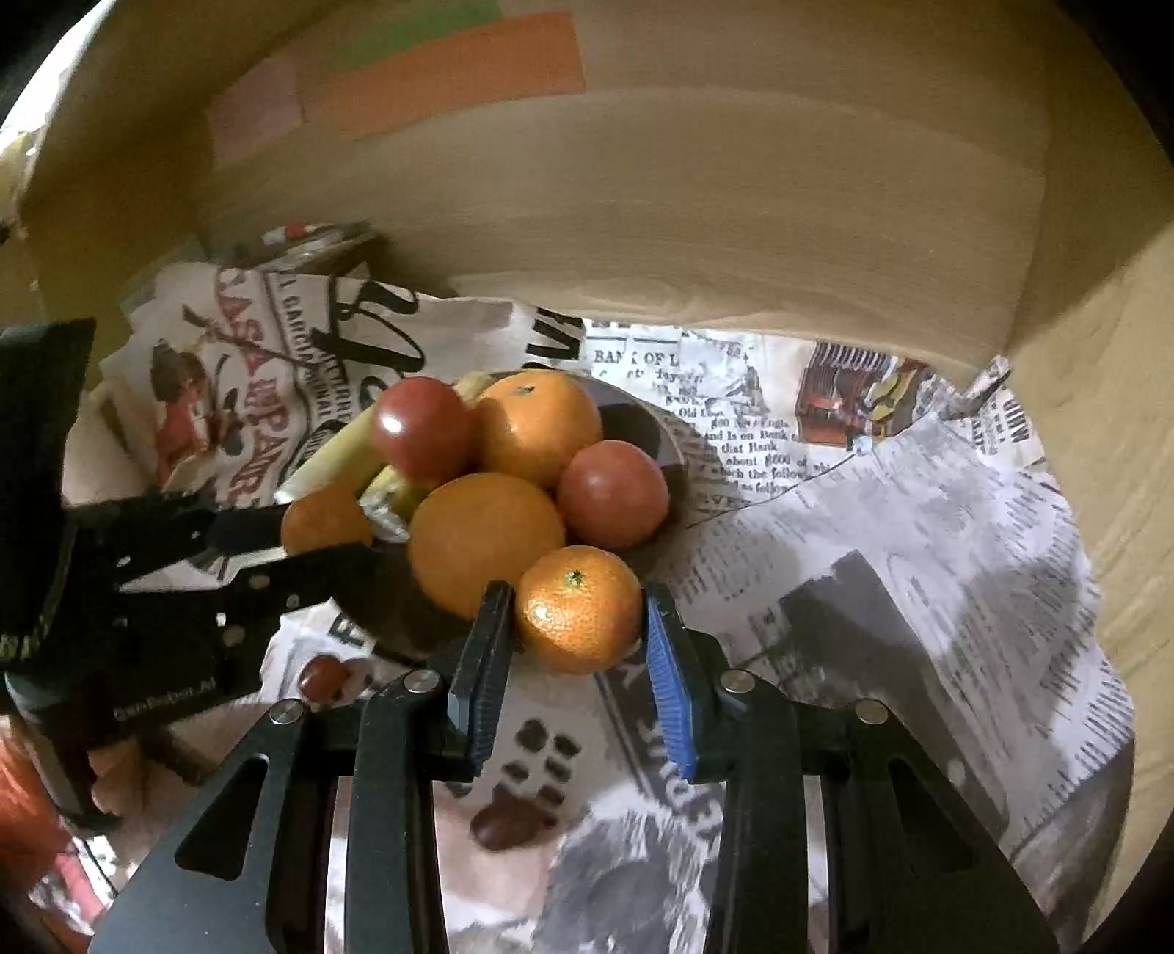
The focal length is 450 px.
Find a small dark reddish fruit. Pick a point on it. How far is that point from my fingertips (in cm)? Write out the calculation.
Where the fingertips would meet: at (578, 611), depth ≈ 12.9 cm
Small dark reddish fruit: at (422, 428), depth ≈ 17.4 cm
Forward = object depth - fingertip depth = 17.4 - 12.9 = 4.5 cm
Right of the fingertips ≈ -6.2 cm
Down from the fingertips ≈ -6.0 cm
Distance = √(forward² + right² + down²) = √(4.5² + (-6.2)² + (-6.0)²) = 9.7 cm
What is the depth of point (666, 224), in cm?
25.4
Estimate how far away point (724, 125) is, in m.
0.19
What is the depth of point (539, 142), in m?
0.23
